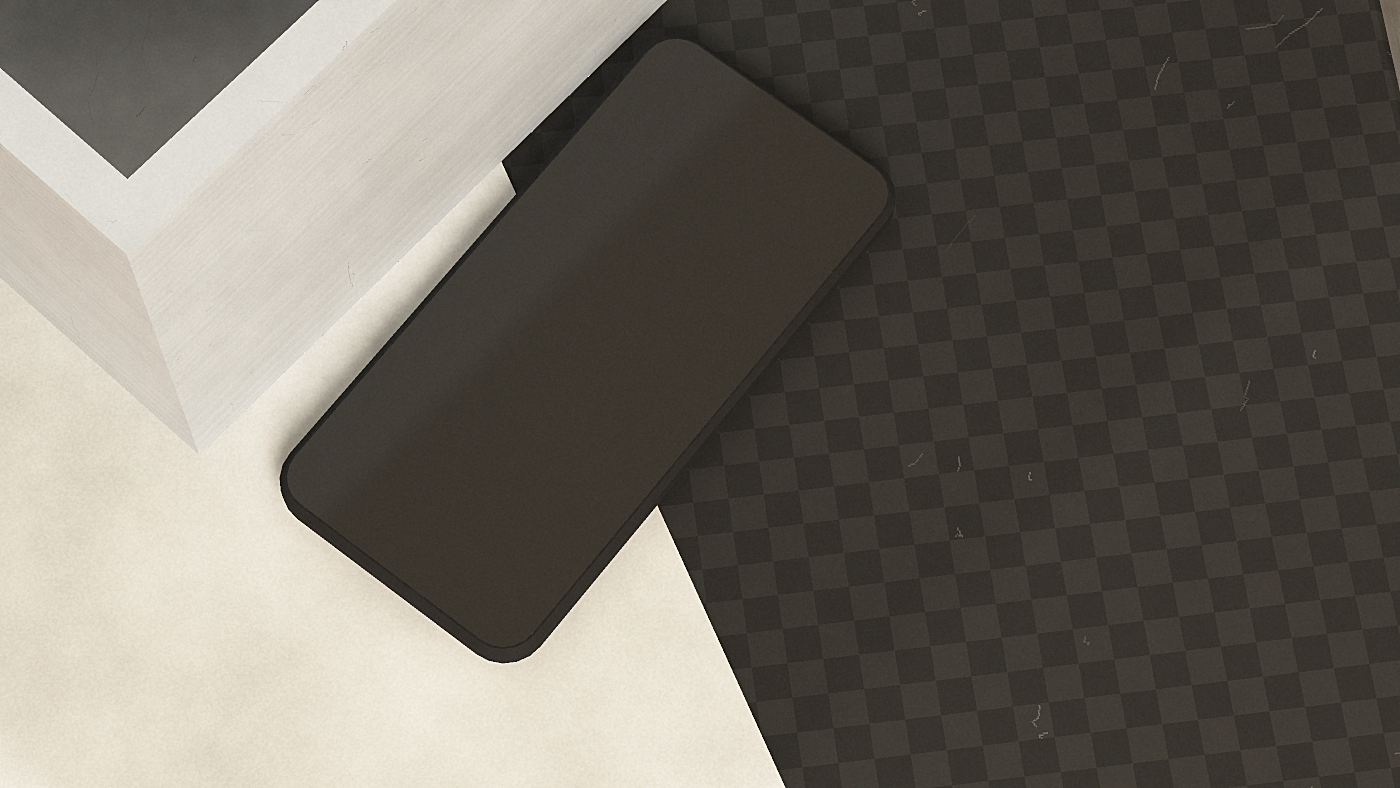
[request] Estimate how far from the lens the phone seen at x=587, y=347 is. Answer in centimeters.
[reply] About 84.1 cm.
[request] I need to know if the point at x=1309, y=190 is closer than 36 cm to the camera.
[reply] No.
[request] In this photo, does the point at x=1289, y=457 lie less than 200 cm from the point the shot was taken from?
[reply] Yes.
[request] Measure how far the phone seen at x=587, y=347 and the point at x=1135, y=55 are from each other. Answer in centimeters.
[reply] About 16.2 cm.
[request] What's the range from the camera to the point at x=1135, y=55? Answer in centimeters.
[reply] About 88.2 cm.
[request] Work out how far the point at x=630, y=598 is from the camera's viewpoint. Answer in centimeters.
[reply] About 82.7 cm.
